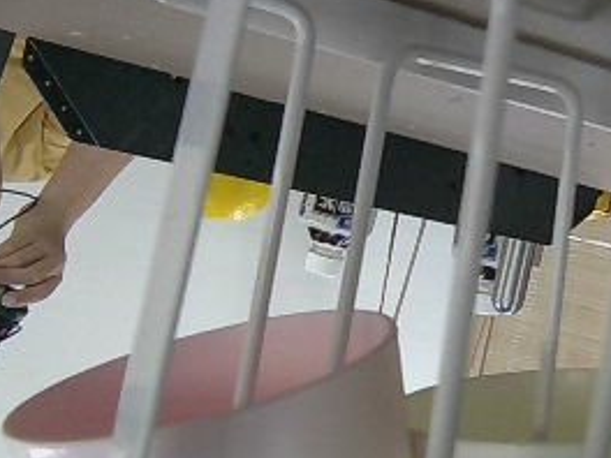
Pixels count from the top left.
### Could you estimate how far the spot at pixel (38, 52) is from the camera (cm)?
57.5 centimeters.

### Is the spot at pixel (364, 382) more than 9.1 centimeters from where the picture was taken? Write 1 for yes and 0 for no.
1

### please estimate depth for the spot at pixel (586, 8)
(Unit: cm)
19.5 centimeters.

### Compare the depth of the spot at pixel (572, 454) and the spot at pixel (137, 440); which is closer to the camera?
The spot at pixel (137, 440).

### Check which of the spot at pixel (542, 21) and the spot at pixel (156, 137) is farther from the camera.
The spot at pixel (156, 137).

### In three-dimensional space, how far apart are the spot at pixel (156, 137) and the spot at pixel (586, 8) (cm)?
42.6 centimeters.

